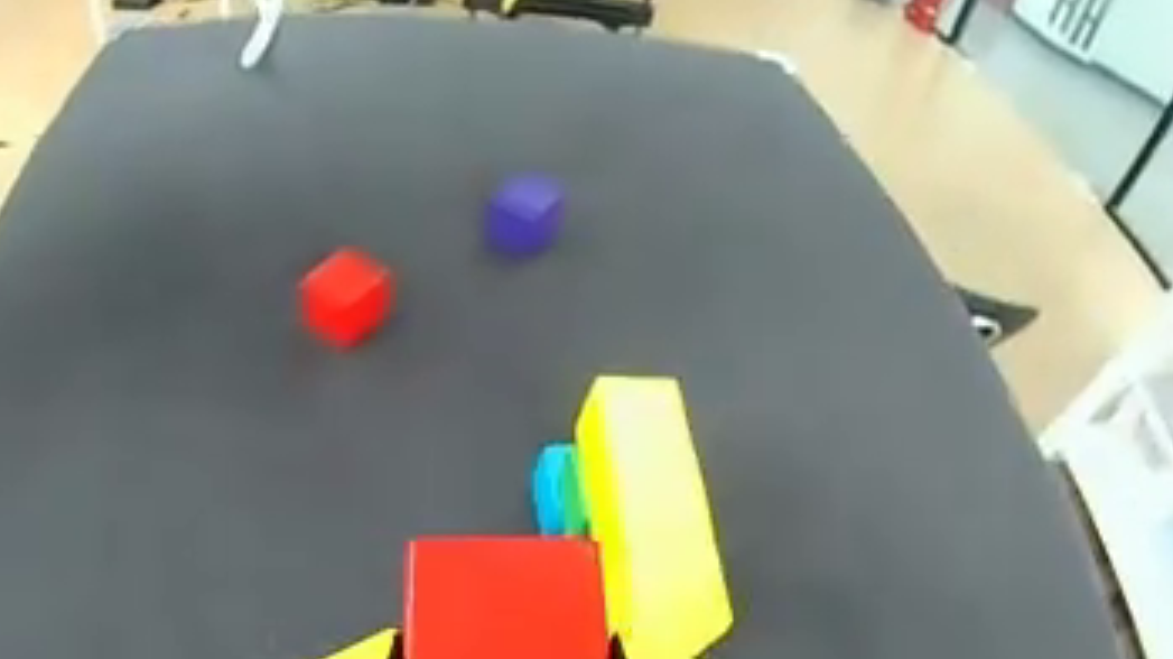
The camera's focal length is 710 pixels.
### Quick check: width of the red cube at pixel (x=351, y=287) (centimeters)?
Approx. 4.5 cm

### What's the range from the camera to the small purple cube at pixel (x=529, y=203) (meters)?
Approx. 0.391 m

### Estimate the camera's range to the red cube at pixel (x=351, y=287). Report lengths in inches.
Approx. 13.0 in

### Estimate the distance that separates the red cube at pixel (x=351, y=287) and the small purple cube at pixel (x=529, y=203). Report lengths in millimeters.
Approx. 118 mm

